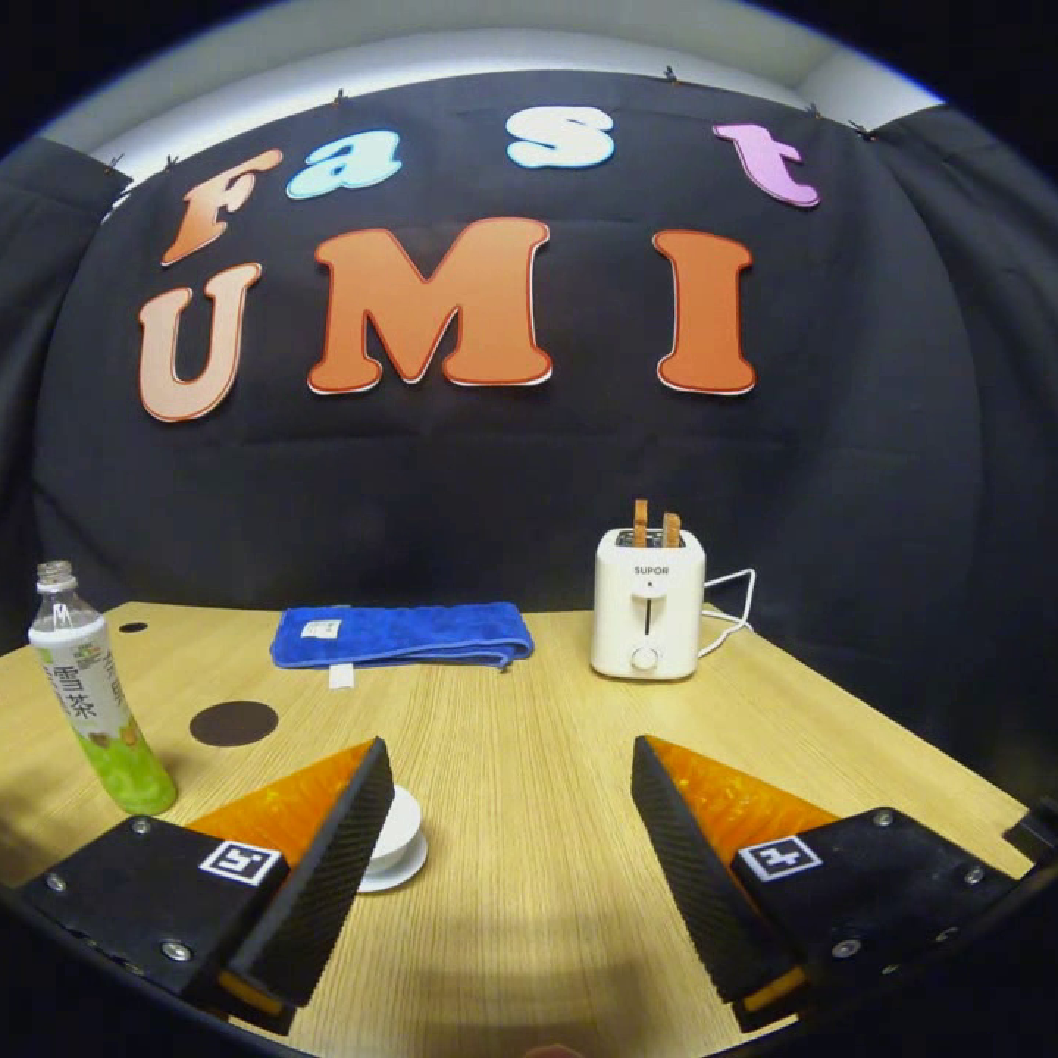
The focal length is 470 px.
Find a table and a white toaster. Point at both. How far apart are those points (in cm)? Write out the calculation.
Table: pixel (532, 882), depth ≈ 20.5 cm
White toaster: pixel (647, 620), depth ≈ 48.8 cm
Gap across the image ≈ 19.0 cm
Depth gap = 48.8 − 20.5 = 28.3 cm
Total distance = √(gap across the image² + depth gap²) = √(19.0² + 28.3²) = 34.1 cm
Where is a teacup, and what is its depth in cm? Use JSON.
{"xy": [397, 838], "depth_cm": 19.5}
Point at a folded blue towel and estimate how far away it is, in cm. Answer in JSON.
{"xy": [400, 635], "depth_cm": 58.8}
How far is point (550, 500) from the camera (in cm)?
69.4
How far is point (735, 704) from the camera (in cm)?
41.2
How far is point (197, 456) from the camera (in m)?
0.65
